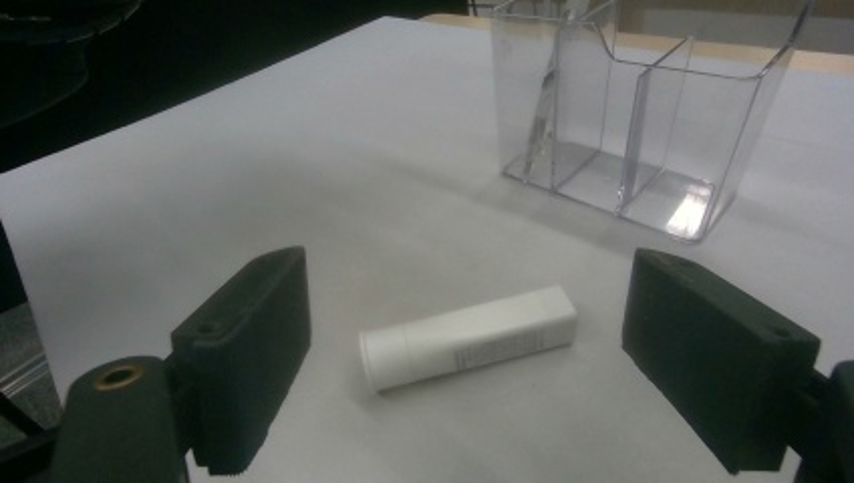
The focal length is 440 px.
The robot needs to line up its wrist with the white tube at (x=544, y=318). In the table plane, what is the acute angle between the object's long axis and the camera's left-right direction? 13°
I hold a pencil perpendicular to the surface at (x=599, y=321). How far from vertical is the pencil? 0°
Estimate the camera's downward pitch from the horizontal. 41°
